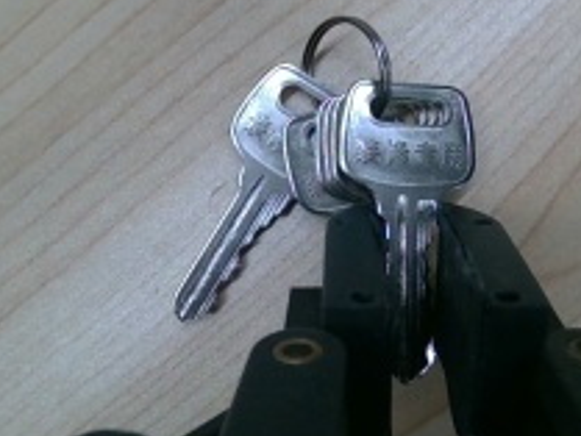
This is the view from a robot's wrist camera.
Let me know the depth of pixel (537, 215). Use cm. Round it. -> Roughly 11 cm
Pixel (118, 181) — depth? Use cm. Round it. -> Roughly 12 cm
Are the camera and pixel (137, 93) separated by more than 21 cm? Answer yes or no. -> No
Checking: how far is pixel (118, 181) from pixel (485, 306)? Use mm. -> Roughly 81 mm
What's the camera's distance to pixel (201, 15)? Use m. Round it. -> Roughly 0.12 m
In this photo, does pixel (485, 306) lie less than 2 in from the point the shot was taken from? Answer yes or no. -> No
